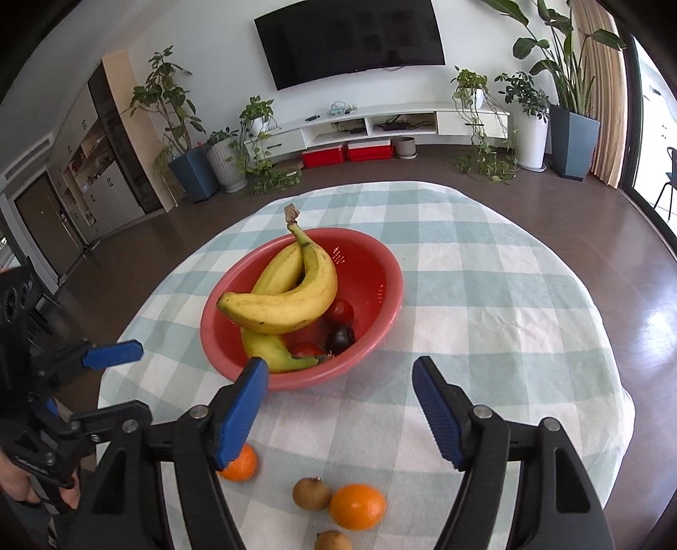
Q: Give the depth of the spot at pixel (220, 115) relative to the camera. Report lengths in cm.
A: 179.3 cm
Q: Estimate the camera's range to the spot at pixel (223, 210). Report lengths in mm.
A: 1895 mm
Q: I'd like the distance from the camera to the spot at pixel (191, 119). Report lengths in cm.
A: 170.9 cm
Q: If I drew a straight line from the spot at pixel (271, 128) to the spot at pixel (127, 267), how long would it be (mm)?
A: 1822 mm
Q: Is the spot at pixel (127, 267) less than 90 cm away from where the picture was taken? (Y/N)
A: N
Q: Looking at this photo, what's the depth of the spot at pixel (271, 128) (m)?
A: 1.816 m
